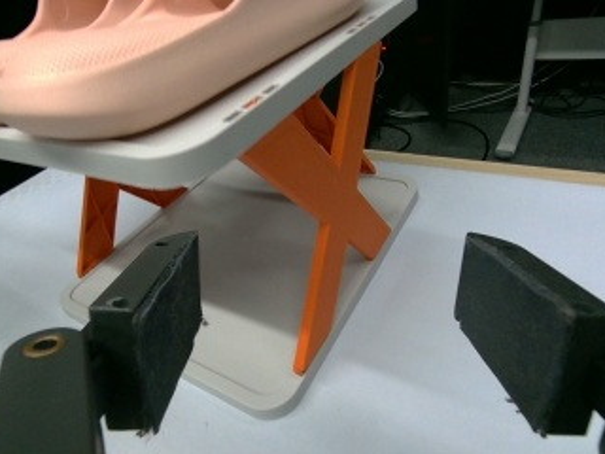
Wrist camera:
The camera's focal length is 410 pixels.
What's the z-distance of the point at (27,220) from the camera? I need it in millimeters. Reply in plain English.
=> The point at (27,220) lies at roughly 489 mm from the camera.
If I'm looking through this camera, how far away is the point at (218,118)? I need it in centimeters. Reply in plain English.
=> From the lens, the point at (218,118) is about 15.8 cm away.
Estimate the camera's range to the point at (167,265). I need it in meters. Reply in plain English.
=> Along the camera's viewing axis, the point at (167,265) is 0.082 m out.
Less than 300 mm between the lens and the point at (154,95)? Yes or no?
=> Yes
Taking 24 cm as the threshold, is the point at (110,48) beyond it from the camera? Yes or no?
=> No
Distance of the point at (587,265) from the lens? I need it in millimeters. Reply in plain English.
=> The camera sees the point at (587,265) at a depth of 294 mm.
